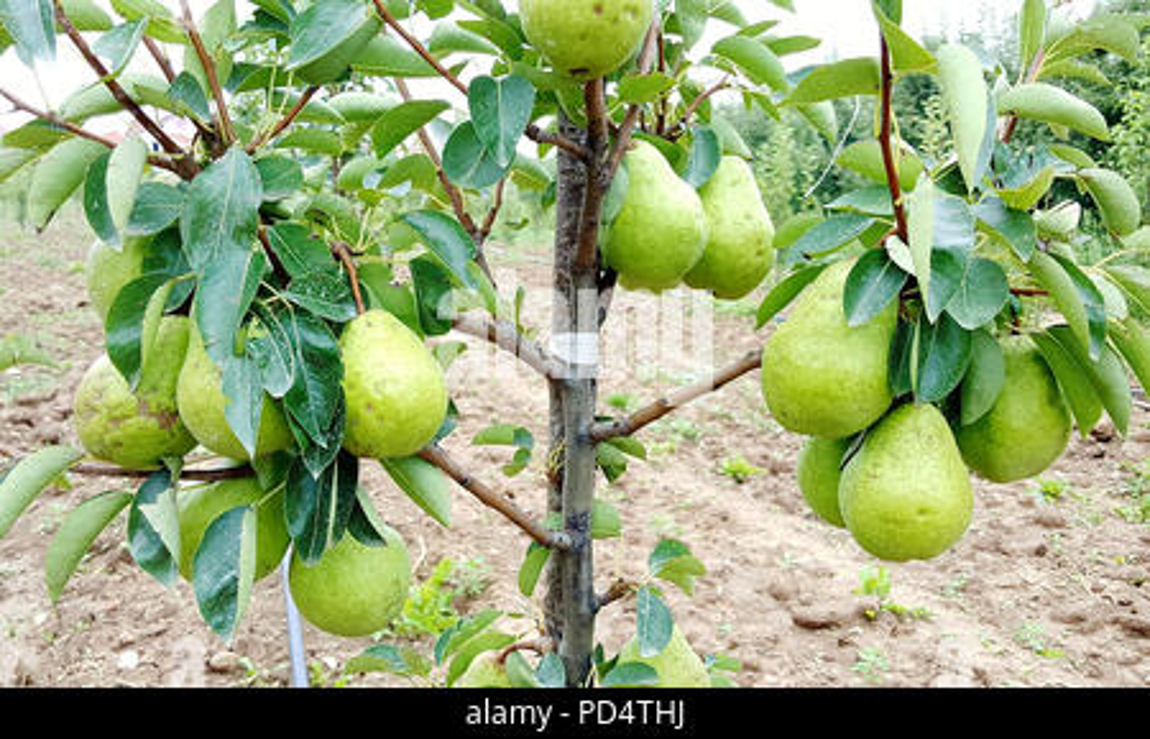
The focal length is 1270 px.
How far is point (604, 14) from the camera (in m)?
0.629
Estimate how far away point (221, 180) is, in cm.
63.3
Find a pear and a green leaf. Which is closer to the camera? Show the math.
Pear: pixel (829, 364), depth ~ 71.8 cm
Green leaf: pixel (964, 106), depth ~ 61.5 cm
Depths: 61.5 < 71.8
Closer to the camera: green leaf
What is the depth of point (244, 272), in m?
0.632
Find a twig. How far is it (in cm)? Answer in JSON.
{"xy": [890, 147], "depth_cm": 68.2}
